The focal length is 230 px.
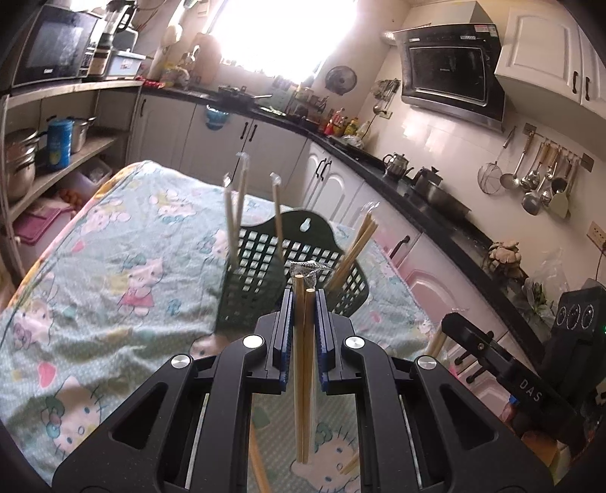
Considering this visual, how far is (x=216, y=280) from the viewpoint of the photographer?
0.345 m

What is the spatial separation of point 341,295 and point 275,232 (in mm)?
115

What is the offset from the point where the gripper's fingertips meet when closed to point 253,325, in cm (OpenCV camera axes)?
(-6.4, 7.5, 15.8)

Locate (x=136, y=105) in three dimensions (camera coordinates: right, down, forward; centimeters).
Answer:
(-110.1, -90.1, 105.8)

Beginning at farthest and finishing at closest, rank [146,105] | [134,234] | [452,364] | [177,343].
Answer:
[146,105], [452,364], [134,234], [177,343]

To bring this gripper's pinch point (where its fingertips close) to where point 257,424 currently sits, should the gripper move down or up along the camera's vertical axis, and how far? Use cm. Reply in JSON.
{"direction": "down", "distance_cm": 16.2}

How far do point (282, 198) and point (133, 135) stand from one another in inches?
49.82

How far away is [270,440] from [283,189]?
67.67 inches

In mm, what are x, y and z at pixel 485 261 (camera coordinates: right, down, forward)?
(586, 64, 579)

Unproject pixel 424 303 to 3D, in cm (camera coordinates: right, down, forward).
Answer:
(34.9, 17.7, 58.7)

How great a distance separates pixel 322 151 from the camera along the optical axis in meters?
1.352

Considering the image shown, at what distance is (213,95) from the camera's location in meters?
1.433

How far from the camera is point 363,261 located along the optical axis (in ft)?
2.006

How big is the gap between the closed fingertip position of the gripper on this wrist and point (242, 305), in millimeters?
155

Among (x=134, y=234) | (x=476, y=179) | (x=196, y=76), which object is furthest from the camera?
(x=196, y=76)

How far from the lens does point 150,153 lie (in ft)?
4.317

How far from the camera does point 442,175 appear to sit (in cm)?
115.1

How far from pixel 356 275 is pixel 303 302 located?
0.694 feet

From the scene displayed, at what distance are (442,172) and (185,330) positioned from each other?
1.418 m

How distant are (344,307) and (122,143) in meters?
1.716

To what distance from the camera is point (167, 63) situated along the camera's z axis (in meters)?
1.262

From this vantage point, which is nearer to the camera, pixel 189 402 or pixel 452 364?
pixel 189 402

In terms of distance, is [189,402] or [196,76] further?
[196,76]

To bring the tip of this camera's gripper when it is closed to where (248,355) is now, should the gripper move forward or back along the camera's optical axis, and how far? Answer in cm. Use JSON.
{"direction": "back", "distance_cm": 5.7}

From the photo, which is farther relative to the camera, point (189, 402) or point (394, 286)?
point (394, 286)

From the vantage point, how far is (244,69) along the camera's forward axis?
1.605 m

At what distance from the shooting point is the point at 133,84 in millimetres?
882
